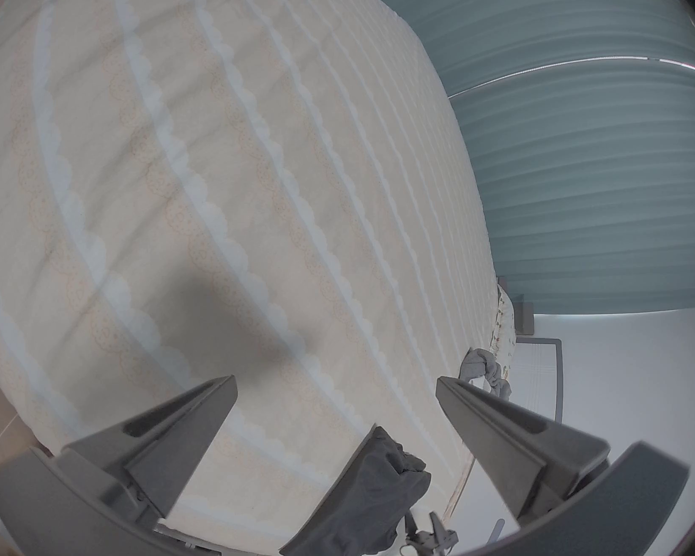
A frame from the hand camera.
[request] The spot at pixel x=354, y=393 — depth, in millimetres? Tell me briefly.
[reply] Around 233 millimeters.
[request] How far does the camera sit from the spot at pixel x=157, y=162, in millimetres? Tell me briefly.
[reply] About 102 millimeters from the camera.
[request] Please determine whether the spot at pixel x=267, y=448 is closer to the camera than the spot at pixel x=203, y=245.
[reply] no
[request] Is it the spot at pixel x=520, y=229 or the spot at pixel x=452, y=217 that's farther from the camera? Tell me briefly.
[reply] The spot at pixel x=520, y=229, it's more distant.
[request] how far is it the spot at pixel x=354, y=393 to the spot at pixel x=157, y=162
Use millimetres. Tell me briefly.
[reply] Roughly 277 millimeters.
